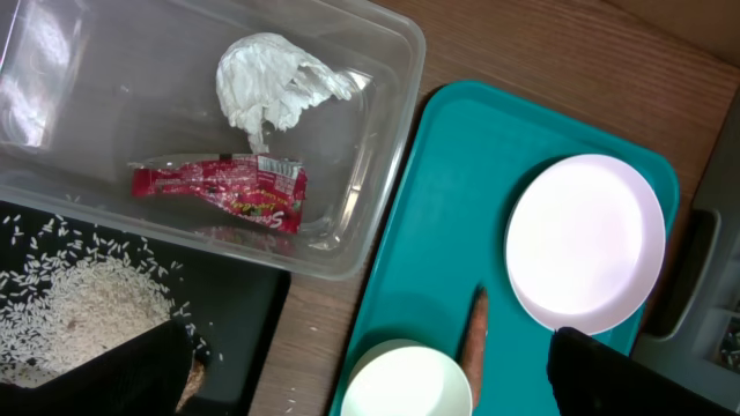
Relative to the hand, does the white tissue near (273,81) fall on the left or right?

Confirmed: left.

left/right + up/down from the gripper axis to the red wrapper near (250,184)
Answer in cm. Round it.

Move the gripper 10 centimeters left and 5 centimeters down.

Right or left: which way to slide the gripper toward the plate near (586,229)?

Confirmed: right.

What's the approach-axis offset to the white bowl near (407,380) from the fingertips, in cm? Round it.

19 centimeters in the pointing direction.

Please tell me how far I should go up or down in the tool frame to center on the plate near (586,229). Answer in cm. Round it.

The up/down move of the end effector in its own frame that lines it up with the plate near (586,229) is 12 centimeters down.

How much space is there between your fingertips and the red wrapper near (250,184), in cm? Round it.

Distance is 25 centimeters.

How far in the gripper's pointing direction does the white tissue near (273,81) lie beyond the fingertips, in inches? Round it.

9 inches more.

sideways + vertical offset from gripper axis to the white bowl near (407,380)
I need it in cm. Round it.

In the end effector's frame, pointing the fingers straight at the white bowl near (407,380) calls for a shift of 4 centimeters right and 24 centimeters down.

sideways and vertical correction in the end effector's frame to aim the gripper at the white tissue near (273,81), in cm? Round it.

Shift 8 centimeters left and 3 centimeters up.

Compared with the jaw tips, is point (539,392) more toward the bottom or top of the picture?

Point (539,392) is closer to the bottom edge than the jaw tips.

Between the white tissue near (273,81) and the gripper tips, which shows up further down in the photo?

The gripper tips are further down in the photo.

